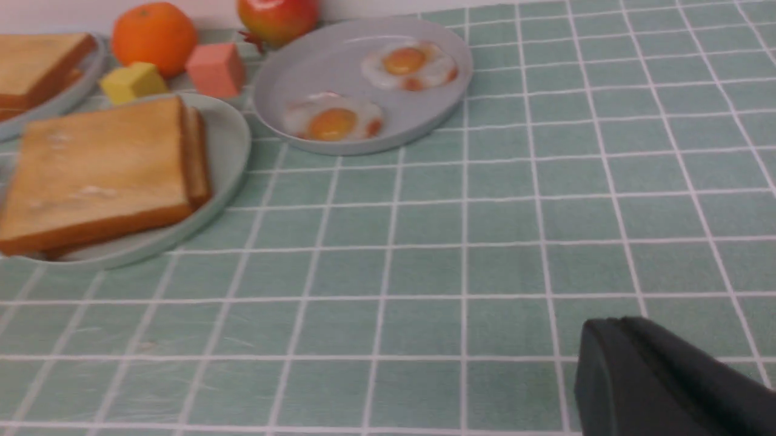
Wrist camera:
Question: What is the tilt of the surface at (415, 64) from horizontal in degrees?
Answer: 3°.

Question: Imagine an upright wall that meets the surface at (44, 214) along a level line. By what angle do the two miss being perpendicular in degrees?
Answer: 12°.

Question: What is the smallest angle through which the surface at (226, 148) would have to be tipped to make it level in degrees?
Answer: 12°.

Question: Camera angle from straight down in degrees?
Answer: 45°.

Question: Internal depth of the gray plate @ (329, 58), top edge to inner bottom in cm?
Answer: 1.6 cm.

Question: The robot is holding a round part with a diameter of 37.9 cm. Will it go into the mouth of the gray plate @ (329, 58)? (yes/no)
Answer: No.

